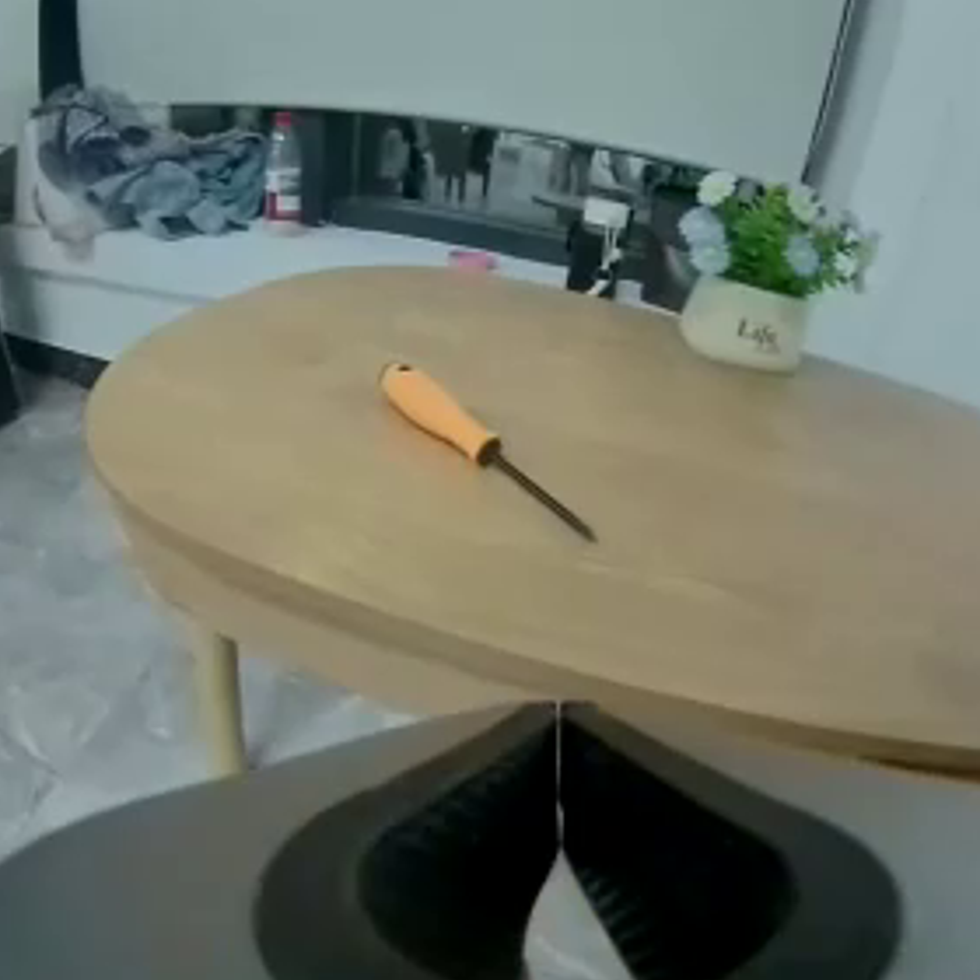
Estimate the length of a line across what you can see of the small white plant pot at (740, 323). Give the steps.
Physical span ≈ 12.0 cm
Edges: (685, 311), (804, 342)
Apparent span = √((804 − 685)² + (342 − 311)²) = 123 px
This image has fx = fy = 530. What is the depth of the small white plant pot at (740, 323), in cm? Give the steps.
Depth = focal length × physical span / apparent span = 530 × 12.0 / 123 = 51.7 cm
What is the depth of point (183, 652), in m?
0.581
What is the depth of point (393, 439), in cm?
28.6
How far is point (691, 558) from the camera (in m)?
0.246
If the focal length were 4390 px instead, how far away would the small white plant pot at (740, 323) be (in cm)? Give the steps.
Depth = focal length × physical span / apparent span = 4390 × 12.0 / 123 = 428.3 cm
